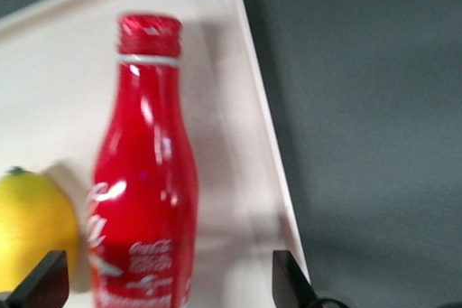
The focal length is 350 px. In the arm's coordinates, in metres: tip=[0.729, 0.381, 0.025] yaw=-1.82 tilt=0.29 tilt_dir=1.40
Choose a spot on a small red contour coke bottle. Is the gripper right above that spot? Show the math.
Small red contour coke bottle: pixel (143, 219)
Going straight down, the gripper lands at: (166, 257)
Offset right in the image ≈ -0.005 m
Offset up in the image ≈ 0.021 m
Image right, in the arm's axes = (cos(yaw), sin(yaw)) = (cos(-1.82), sin(-1.82)) = (-0.247, -0.969)
Image up, in the arm's axes = (-sin(yaw), cos(yaw)) = (0.969, -0.247)
Move = offset right * image right + offset up * image up = -0.005 * (-0.247, -0.969) + 0.021 * (0.969, -0.247) = (0.022, 0.000) m
Goal = tip + move = (0.729, 0.381) + (0.022, 0.000) = (0.751, 0.381) m
Length of the move = sqrt(0.022^2 + 0.000^2) = 0.022 m
Lined up (within 0.02 m)? 0.022 >= 0.02, so no
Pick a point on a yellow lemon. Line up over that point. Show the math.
Yellow lemon: pixel (21, 229)
Going straight down, the gripper lands at: (166, 257)
Offset right in the image ≈ -0.073 m
Offset up in the image ≈ 0.008 m
Image right, in the arm's axes = (cos(yaw), sin(yaw)) = (cos(-1.82), sin(-1.82)) = (-0.247, -0.969)
Image up, in the arm's axes = (-sin(yaw), cos(yaw)) = (0.969, -0.247)
Move = offset right * image right + offset up * image up = -0.073 * (-0.247, -0.969) + 0.008 * (0.969, -0.247) = (0.026, 0.069) m
Goal = tip + move = (0.729, 0.381) + (0.026, 0.069) = (0.755, 0.450) m
Length of the move = sqrt(0.026^2 + 0.069^2) = 0.074 m
Lined up before the move (within 0.02 m)? 0.074 >= 0.02, so no
